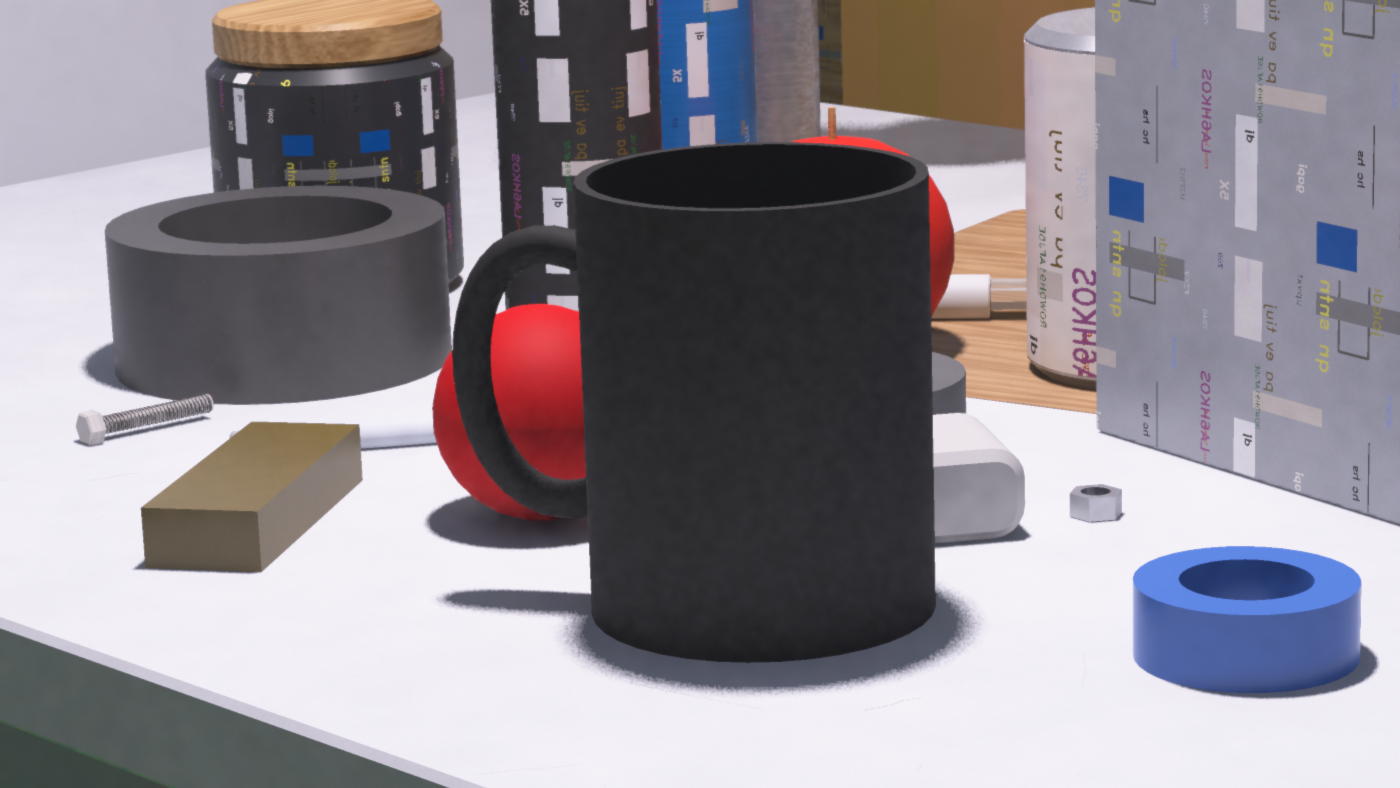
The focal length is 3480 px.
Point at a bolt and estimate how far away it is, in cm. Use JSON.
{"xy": [140, 417], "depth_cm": 106.1}
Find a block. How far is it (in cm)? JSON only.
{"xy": [252, 497], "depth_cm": 92.9}
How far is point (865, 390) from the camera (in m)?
0.829
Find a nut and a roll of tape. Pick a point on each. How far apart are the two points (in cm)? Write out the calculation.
Nut: pixel (1095, 503), depth ≈ 93.9 cm
Roll of tape: pixel (1246, 619), depth ≈ 80.1 cm
Difference in the image plane ≈ 2.9 cm
Depth difference = 93.9 - 80.1 = 13.8 cm
Straight-line distance = √(difference in the image plane² + depth difference²) = √(2.9² + 13.8²) = 14.1 cm
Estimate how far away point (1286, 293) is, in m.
0.949
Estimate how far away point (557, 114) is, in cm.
109.6
